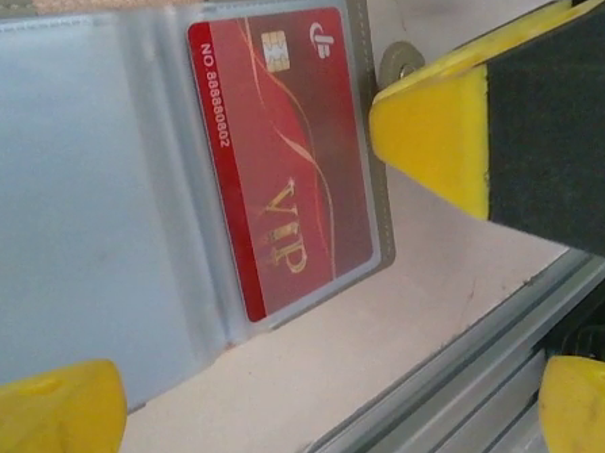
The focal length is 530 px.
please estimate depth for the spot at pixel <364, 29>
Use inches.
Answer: 6.8 in
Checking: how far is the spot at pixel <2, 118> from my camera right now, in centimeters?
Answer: 11.2 cm
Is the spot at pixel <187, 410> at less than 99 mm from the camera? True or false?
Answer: false
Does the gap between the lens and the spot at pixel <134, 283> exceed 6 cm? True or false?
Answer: true
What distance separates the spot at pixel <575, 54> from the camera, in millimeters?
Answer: 105 mm
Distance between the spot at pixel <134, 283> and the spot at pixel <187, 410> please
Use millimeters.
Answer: 47 mm
